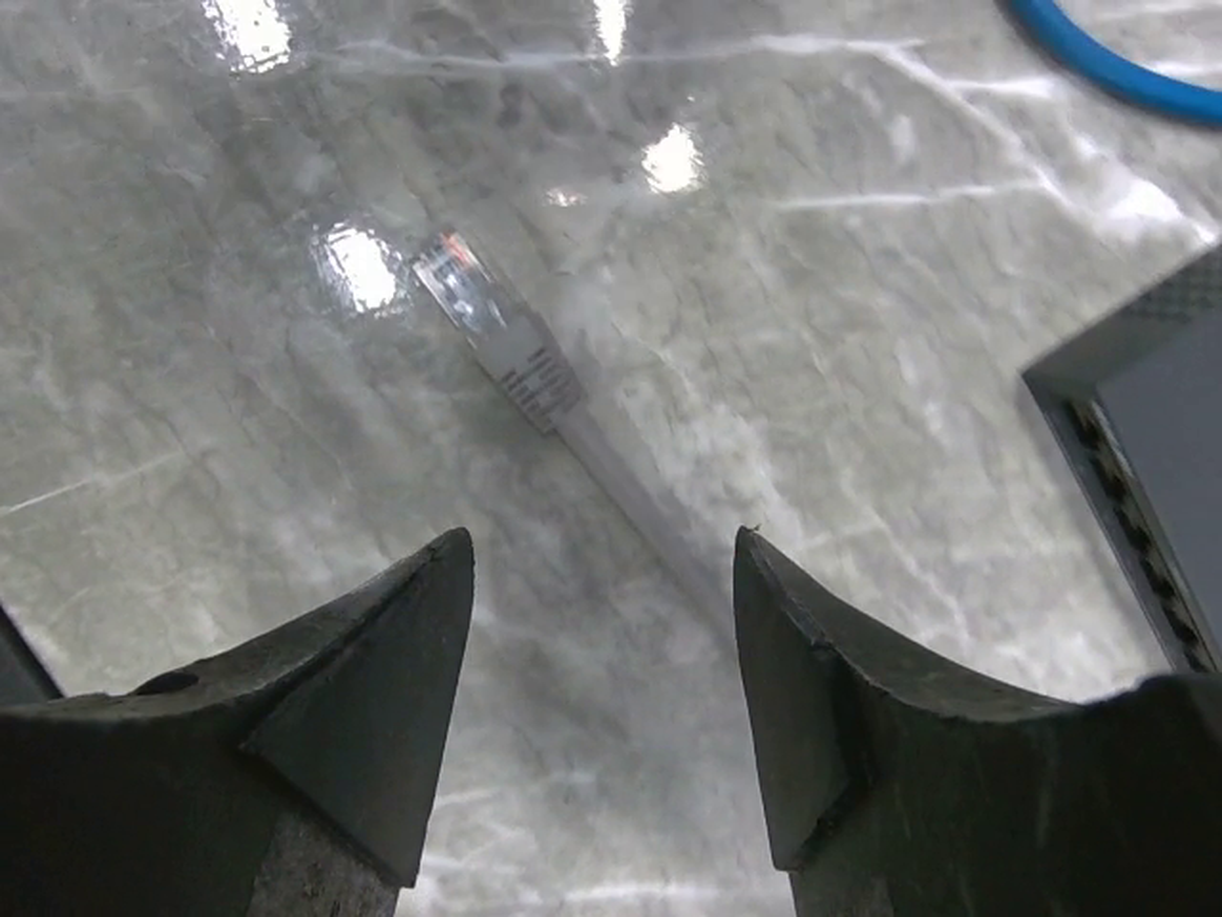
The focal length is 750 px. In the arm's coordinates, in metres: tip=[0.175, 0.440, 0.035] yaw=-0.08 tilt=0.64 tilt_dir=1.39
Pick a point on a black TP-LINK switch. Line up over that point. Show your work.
Black TP-LINK switch: pixel (1127, 392)
Spot straight below the gripper: (595, 516)
Error right in the picture ≈ 0.103 m
Error up in the picture ≈ 0.030 m
Picture right, in the arm's axes = (cos(yaw), sin(yaw)) = (cos(-0.08), sin(-0.08)) = (0.997, -0.080)
Picture up, in the arm's axes = (-sin(yaw), cos(yaw)) = (0.080, 0.997)
Move = error right × picture right + error up × picture up = 0.103 × (0.997, -0.080) + 0.030 × (0.080, 0.997) = (0.105, 0.022) m
Goal = tip + move = (0.175, 0.440) + (0.105, 0.022) = (0.280, 0.462) m
Length of the move = √(0.105² + 0.022²) = 0.107 m
Already lined up (within 0.02 m)? 0.107 ≥ 0.02, so no
